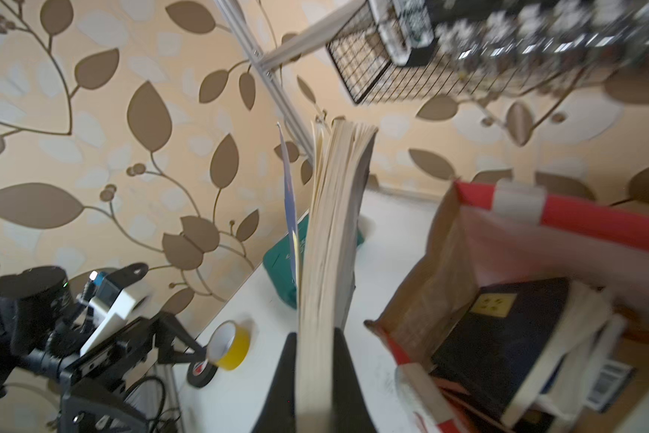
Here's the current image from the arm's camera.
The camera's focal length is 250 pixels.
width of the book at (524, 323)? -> 5.5 inches.
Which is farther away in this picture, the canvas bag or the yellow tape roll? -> The yellow tape roll.
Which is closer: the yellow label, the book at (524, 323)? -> The book.
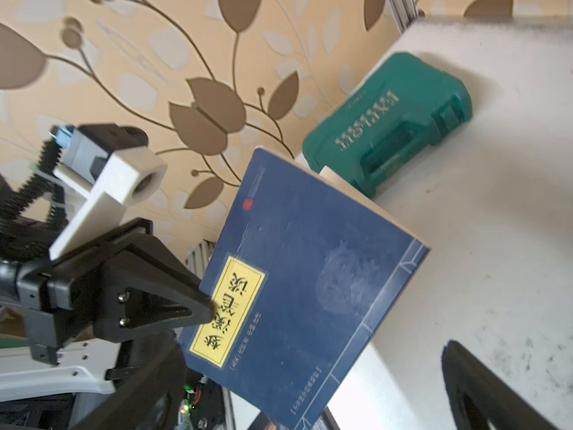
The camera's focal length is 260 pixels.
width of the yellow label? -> 1.0 inches.
